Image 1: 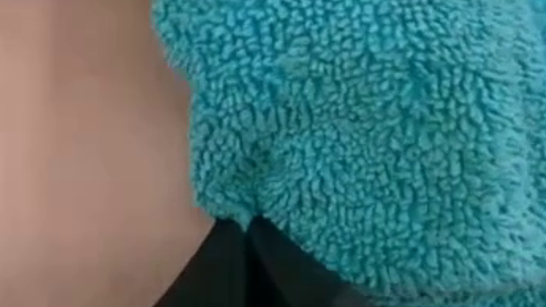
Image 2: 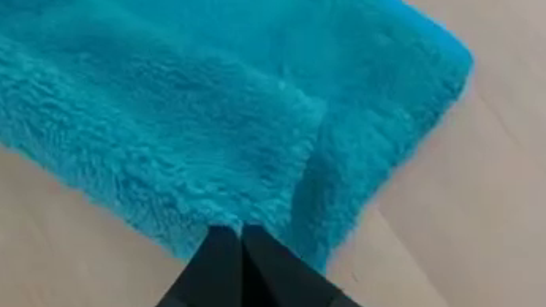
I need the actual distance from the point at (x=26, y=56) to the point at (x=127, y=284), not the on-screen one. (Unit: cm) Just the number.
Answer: 7.9
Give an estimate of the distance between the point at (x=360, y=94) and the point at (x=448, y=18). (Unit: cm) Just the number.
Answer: 4.0
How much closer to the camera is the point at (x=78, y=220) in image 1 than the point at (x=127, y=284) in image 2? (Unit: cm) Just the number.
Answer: 5.7
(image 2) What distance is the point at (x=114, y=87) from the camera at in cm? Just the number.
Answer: 14.7
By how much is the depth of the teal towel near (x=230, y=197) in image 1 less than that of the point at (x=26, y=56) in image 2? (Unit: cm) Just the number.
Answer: 3.0
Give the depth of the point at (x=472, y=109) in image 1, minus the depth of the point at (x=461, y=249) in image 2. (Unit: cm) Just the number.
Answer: -5.4
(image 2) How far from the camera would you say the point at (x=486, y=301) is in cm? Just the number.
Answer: 16.2
